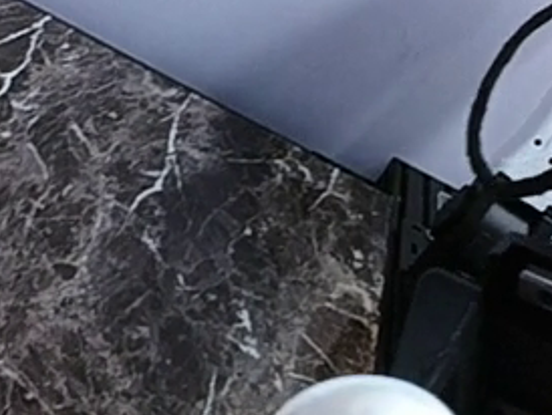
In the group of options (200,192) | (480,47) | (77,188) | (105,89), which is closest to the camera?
(77,188)

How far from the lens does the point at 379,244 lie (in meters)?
0.652

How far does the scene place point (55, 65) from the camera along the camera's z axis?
0.626 m

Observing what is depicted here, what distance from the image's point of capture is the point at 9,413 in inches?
14.58

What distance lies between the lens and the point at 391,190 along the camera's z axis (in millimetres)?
744

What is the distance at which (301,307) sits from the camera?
0.545 metres

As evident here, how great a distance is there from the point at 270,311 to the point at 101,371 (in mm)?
151

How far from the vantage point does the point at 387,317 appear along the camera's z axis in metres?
0.581

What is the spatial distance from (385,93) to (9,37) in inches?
15.74

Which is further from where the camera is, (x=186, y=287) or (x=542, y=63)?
(x=542, y=63)

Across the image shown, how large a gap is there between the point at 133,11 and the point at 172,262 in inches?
13.92

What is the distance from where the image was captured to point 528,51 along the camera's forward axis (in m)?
0.668

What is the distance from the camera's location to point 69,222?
49.9 centimetres

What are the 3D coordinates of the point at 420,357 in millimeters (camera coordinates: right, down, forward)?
(37, 40, 178)

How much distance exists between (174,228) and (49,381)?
18.1 cm

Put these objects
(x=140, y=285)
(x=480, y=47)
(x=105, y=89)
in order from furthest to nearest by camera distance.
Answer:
1. (x=480, y=47)
2. (x=105, y=89)
3. (x=140, y=285)

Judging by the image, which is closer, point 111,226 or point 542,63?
point 111,226

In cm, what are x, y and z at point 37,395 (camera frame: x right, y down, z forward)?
(-14.3, 11.3, 38.9)

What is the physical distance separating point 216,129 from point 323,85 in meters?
0.147

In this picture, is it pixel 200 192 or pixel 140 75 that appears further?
pixel 140 75

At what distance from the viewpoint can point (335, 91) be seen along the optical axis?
2.466 feet

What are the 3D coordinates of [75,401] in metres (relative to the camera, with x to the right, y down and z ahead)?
(-0.122, 0.118, 0.398)

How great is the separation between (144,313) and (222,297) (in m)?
0.068
